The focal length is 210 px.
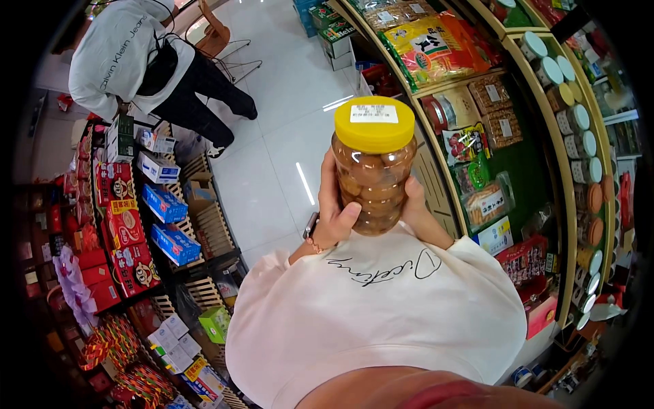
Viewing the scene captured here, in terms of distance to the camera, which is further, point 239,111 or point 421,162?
point 239,111

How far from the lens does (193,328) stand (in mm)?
1000

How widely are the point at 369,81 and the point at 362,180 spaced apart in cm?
124.6

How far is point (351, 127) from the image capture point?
159 mm

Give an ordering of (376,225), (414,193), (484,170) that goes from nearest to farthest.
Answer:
1. (414,193)
2. (376,225)
3. (484,170)

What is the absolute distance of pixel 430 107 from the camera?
0.745 metres

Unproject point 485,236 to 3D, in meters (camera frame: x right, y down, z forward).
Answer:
(0.704, 0.141, 0.762)

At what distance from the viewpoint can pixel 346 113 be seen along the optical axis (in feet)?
0.550

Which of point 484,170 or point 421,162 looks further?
point 421,162

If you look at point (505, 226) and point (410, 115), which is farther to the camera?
point (505, 226)

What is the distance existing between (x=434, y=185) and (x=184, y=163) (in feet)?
6.439

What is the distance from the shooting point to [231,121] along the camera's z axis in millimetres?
1539

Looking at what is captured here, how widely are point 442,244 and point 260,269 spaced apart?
1.103 feet

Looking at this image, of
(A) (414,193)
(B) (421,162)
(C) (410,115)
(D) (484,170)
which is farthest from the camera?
(B) (421,162)

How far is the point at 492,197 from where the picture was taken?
71.1 centimetres

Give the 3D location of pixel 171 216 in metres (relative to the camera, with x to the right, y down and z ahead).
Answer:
(-0.971, 0.066, 0.992)

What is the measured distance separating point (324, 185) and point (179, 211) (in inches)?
49.23

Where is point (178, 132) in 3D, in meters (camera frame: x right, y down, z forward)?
(-1.268, -0.598, 1.297)

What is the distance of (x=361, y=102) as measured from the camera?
0.572ft

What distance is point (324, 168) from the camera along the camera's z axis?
238 mm

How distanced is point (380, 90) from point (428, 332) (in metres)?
1.385

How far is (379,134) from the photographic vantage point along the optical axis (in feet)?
0.490

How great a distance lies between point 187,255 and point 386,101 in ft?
4.351
